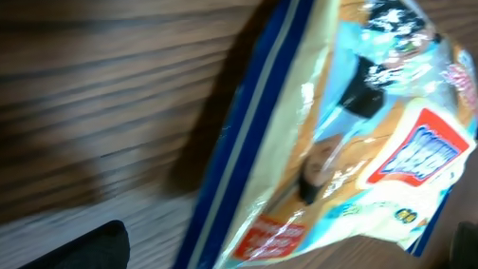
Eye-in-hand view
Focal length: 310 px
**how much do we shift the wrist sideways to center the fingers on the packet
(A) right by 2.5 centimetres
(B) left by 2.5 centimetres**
(A) right by 2.5 centimetres

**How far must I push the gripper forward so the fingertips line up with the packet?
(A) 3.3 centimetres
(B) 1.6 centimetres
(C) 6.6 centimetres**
(A) 3.3 centimetres

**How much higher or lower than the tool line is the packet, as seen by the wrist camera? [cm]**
up by 1.5 centimetres

